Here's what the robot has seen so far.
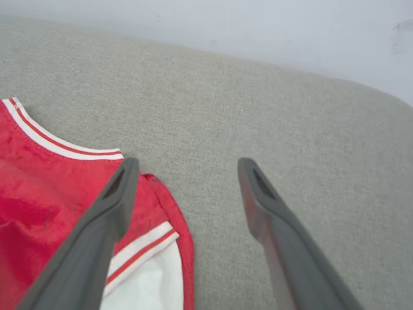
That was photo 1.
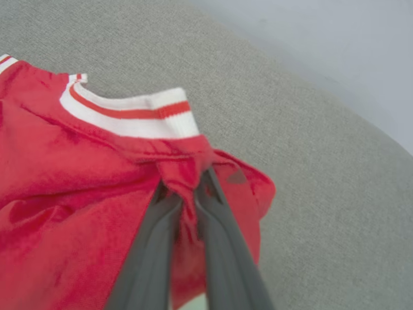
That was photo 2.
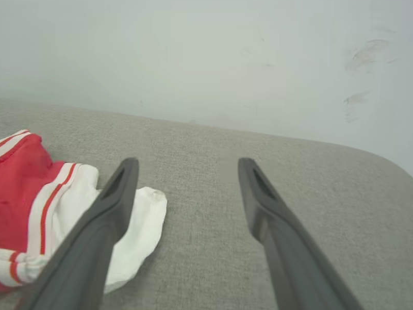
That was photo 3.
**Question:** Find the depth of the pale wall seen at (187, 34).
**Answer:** 0.508 meters

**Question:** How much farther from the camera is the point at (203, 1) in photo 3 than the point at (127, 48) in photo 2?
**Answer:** 0.215 meters

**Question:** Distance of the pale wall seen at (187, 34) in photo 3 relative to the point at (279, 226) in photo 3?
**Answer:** 0.512 meters

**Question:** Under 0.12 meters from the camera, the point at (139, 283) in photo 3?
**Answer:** no

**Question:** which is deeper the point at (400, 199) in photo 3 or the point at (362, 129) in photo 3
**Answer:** the point at (362, 129) in photo 3

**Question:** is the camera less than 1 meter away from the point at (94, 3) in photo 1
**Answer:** yes

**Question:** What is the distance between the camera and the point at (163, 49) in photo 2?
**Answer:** 0.276 meters

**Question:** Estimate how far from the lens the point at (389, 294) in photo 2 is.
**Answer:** 0.273 meters

